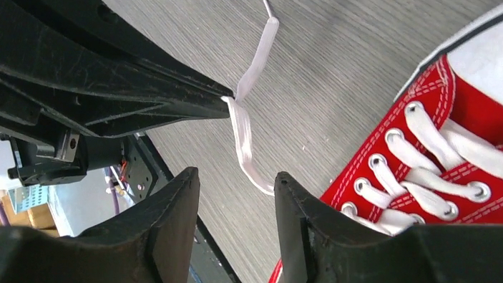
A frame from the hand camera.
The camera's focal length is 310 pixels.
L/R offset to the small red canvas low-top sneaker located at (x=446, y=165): right by 102 millimeters
